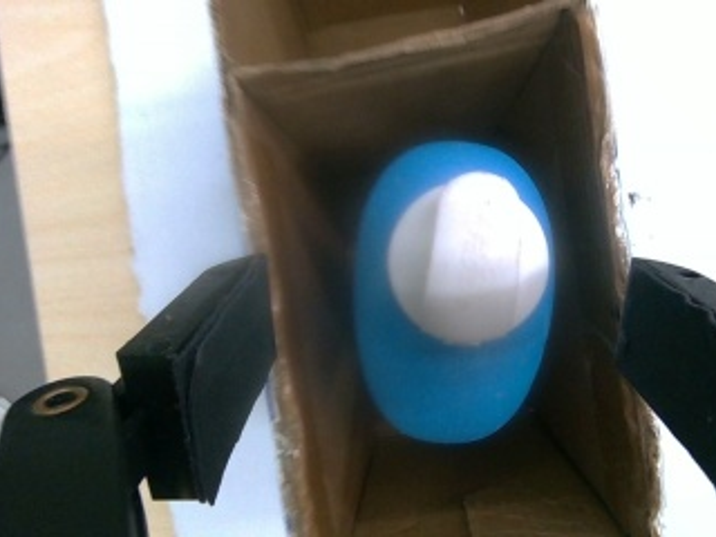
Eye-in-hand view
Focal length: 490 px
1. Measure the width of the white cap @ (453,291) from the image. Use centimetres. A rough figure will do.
About 3 centimetres.
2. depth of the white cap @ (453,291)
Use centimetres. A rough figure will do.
About 9 centimetres.
